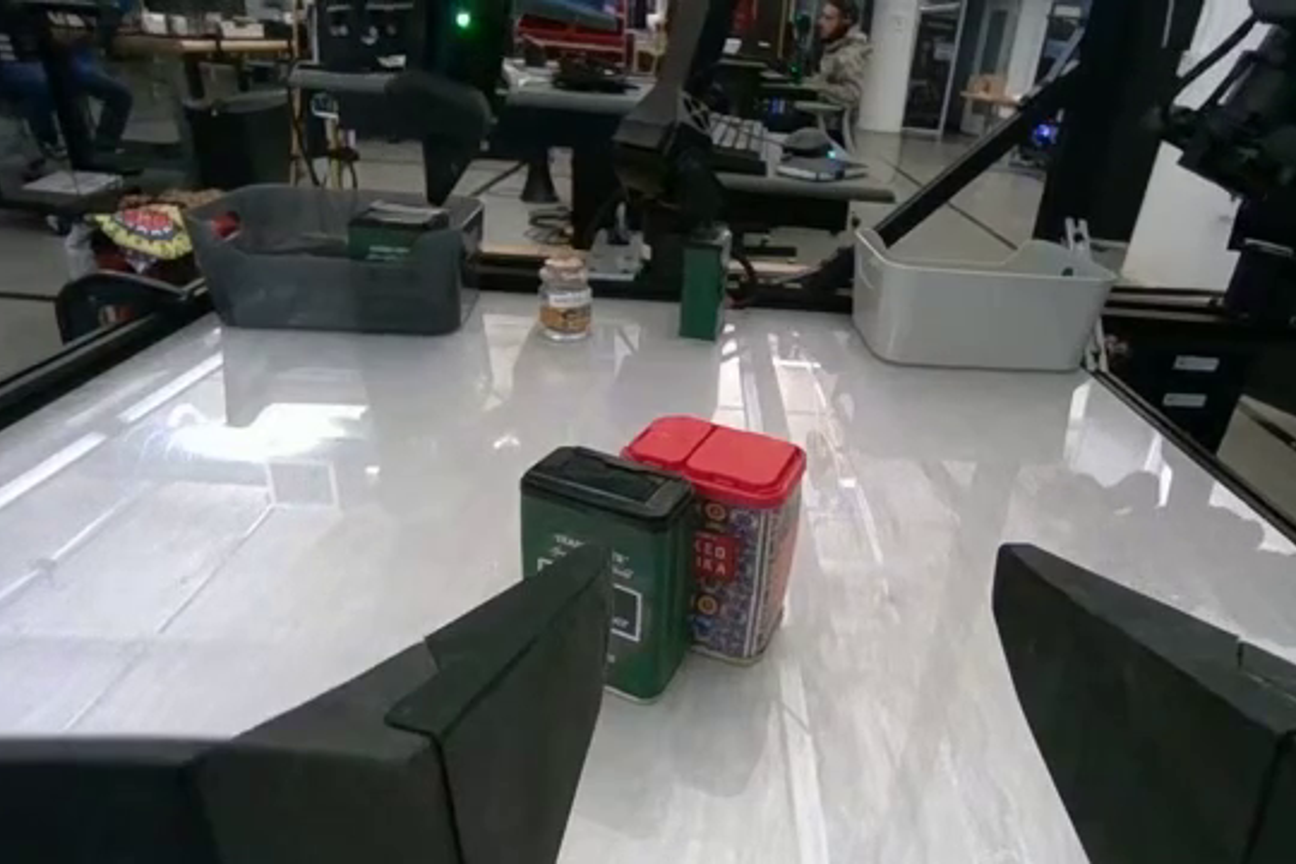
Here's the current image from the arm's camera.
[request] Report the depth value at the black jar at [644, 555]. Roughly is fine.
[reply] 26 centimeters
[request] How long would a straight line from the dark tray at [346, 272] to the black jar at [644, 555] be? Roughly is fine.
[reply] 44 centimeters
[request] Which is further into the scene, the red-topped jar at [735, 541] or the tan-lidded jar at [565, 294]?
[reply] the tan-lidded jar
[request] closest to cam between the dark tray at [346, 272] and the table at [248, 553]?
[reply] the table
